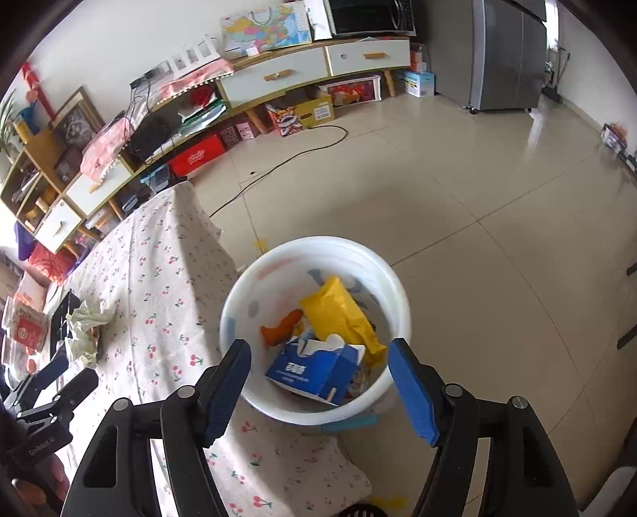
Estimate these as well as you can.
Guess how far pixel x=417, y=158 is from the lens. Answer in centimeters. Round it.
76 centimeters
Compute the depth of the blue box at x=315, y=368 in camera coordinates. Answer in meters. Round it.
0.23 meters
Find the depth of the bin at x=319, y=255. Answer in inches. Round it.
11 inches
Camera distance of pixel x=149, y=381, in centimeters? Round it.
21 centimeters
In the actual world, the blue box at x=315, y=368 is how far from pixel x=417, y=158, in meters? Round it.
0.82 meters
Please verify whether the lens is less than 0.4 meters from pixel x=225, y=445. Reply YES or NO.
YES
